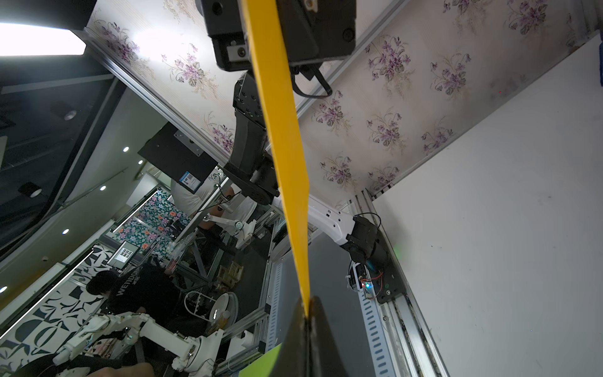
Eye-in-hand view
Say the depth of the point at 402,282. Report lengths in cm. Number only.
49.3
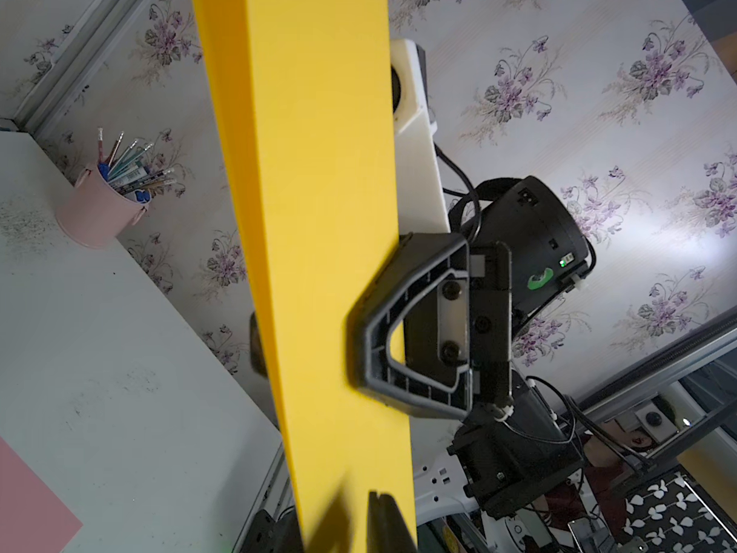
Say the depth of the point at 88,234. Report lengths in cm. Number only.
64.7
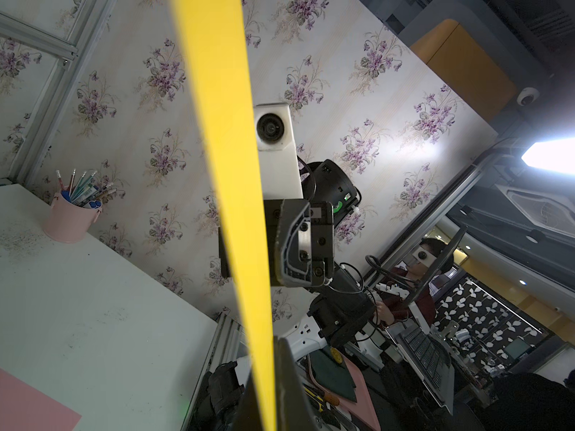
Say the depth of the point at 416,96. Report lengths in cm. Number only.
67.6
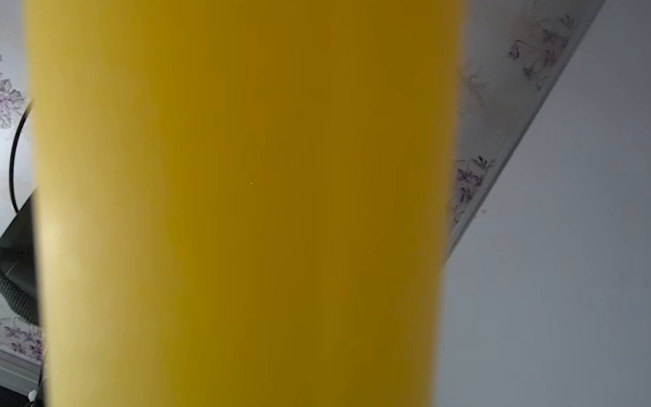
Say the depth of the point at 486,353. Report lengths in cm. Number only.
58.7
